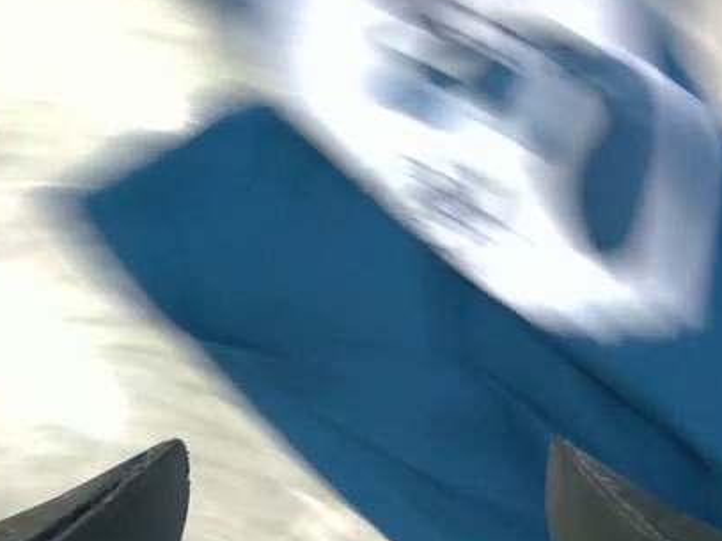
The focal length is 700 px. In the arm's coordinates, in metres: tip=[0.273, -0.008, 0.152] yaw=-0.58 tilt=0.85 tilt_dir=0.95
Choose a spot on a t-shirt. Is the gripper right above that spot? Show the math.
T-shirt: pixel (517, 359)
Going straight down, the gripper lands at: (365, 408)
Gap right in the picture ≈ 0.065 m
Gap up in the picture ≈ 0.020 m
Picture right, in the arm's axes = (cos(yaw), sin(yaw)) = (cos(-0.58), sin(-0.58)) = (0.836, -0.548)
Picture up, in the arm's axes = (-sin(yaw), cos(yaw)) = (0.548, 0.836)
Move = gap right * picture right + gap up * picture up = 0.065 * (0.836, -0.548) + 0.020 * (0.548, 0.836) = (0.065, -0.019) m
New position = tip + move = (0.273, -0.008) + (0.065, -0.019) = (0.338, -0.027) m
Length of the move = sqrt(0.065^2 + (-0.019)^2) = 0.068 m
Lined up (within 0.02 m)? 0.068 >= 0.02, so no
